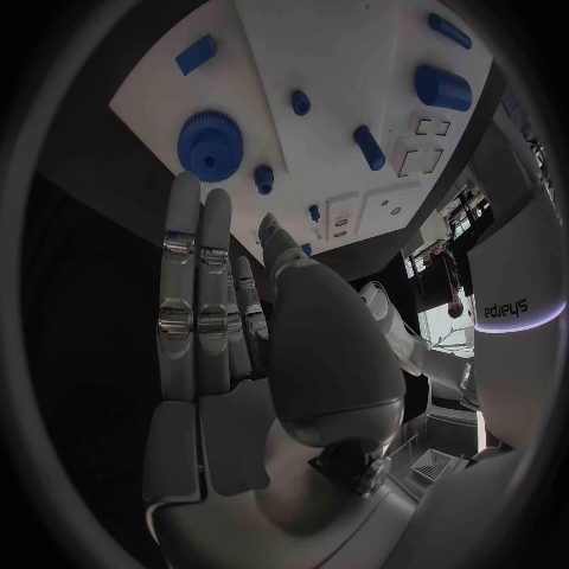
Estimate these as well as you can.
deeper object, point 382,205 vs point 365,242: point 365,242
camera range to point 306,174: 0.169 m
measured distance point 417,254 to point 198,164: 1.937 m
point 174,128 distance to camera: 0.095 m
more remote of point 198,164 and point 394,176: point 394,176
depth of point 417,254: 1.303 m
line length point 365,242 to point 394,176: 0.213 m
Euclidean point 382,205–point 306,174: 0.166 m
